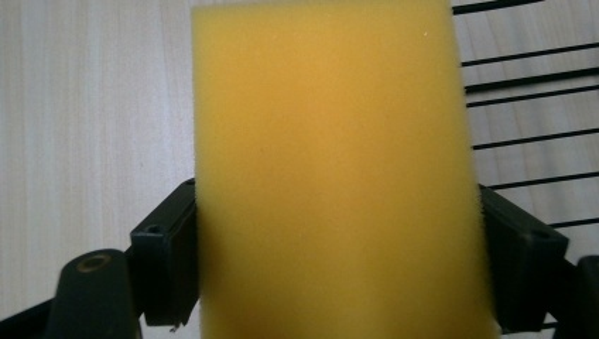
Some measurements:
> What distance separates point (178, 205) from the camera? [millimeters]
76 millimetres
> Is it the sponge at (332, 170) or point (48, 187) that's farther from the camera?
point (48, 187)
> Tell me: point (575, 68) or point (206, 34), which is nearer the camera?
point (206, 34)
